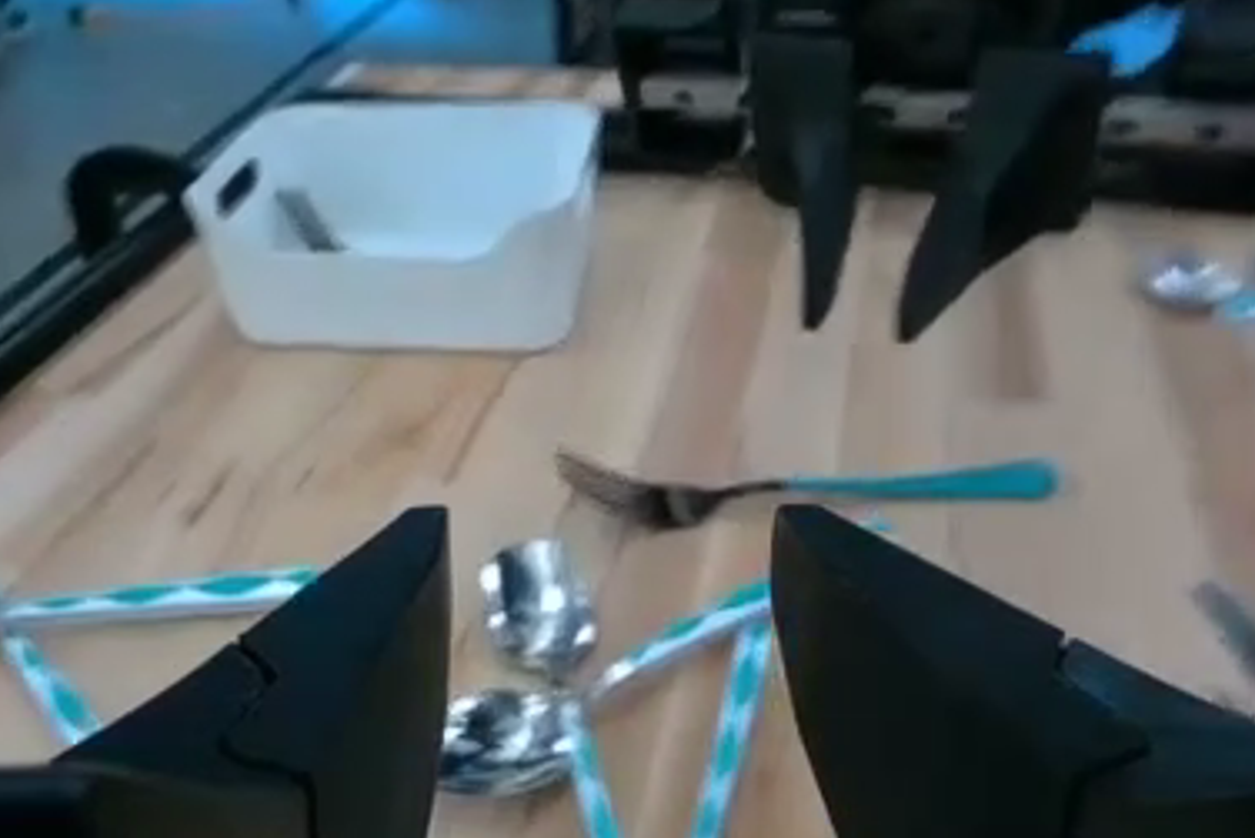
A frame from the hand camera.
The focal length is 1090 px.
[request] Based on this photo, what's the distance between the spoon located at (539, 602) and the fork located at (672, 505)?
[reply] The spoon located at (539, 602) and the fork located at (672, 505) are 0.086 m apart.
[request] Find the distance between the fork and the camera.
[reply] From the viewpoint of this photo, the fork is 0.438 m away.
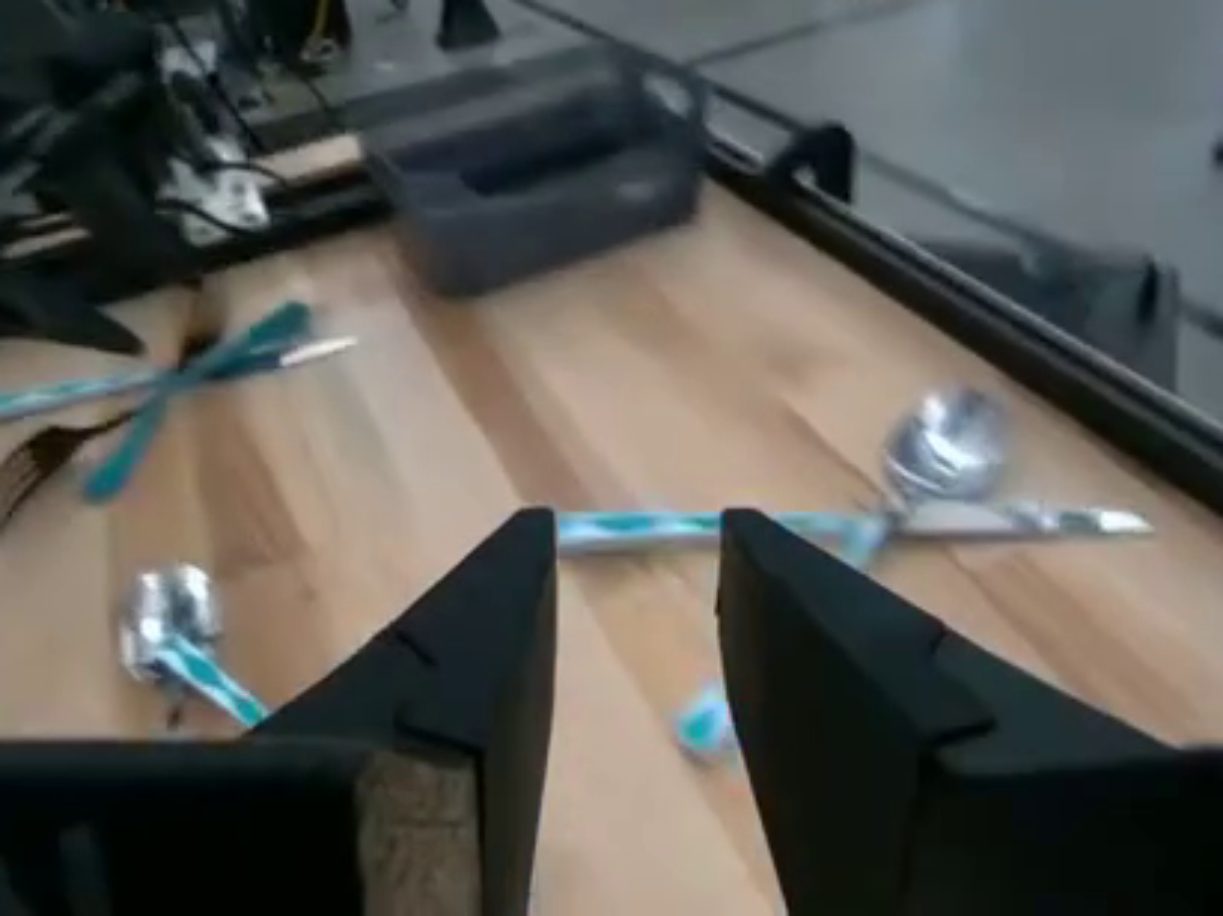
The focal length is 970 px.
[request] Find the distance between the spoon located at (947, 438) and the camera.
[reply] From the viewpoint of this photo, the spoon located at (947, 438) is 0.388 m away.
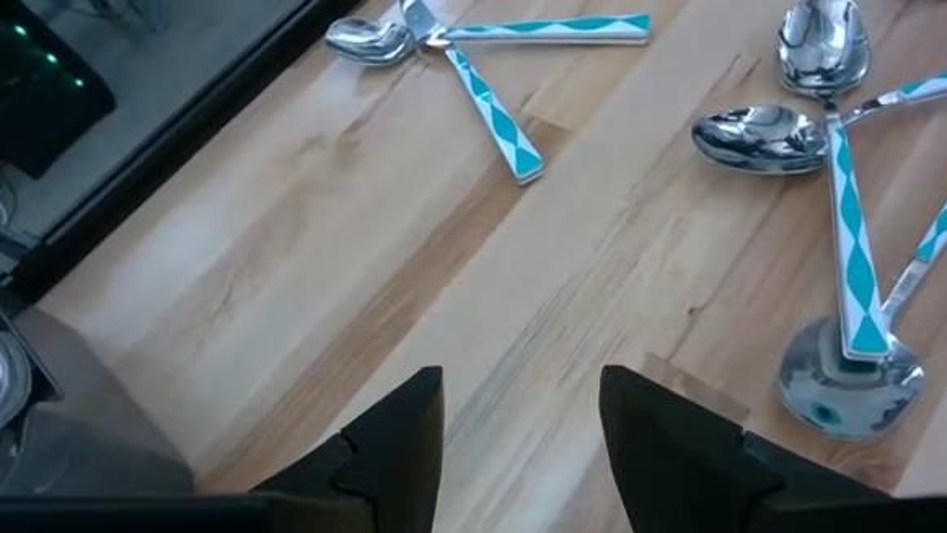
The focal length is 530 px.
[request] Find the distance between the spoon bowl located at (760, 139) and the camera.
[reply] From the viewpoint of this photo, the spoon bowl located at (760, 139) is 0.215 m away.
